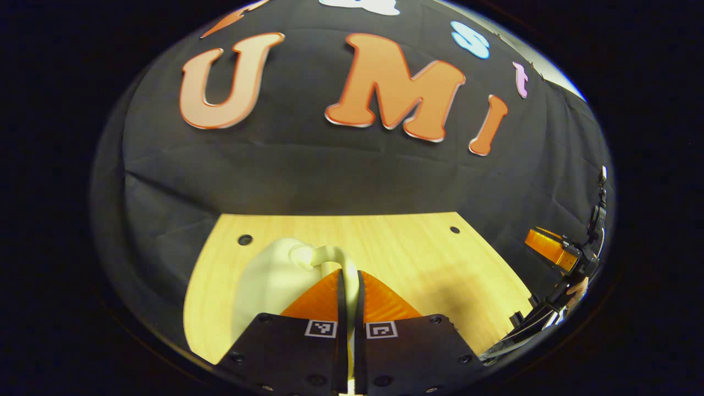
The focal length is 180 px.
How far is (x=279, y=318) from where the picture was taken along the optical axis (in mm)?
64

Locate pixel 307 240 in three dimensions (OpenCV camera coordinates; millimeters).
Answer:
(-147, 148, 568)

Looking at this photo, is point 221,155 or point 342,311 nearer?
point 342,311

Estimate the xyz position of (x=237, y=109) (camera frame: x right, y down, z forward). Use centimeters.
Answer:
(-28.9, -26.5, 32.0)

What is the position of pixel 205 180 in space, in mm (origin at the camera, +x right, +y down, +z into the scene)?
(-481, -79, 432)

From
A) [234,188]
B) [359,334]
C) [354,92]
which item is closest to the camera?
[359,334]

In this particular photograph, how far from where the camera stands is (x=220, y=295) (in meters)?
0.310

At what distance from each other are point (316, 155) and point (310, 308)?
0.437 metres

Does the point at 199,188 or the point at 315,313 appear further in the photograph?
the point at 199,188

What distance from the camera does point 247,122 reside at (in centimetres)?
35.7

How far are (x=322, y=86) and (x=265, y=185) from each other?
1.203 ft

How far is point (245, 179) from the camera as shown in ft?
1.570

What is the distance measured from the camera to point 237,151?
410 millimetres

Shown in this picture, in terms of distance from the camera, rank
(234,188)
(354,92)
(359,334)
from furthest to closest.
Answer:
(234,188) > (354,92) > (359,334)

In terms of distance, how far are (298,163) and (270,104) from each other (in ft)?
0.662

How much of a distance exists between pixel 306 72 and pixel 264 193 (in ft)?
1.406

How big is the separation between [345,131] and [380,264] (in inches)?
18.46

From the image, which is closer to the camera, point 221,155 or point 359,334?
point 359,334

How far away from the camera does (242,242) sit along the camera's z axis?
505 mm

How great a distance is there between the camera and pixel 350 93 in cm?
34.2

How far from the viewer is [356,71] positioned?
0.967ft

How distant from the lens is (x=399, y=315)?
0.245 feet

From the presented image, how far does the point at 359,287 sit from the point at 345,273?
21mm
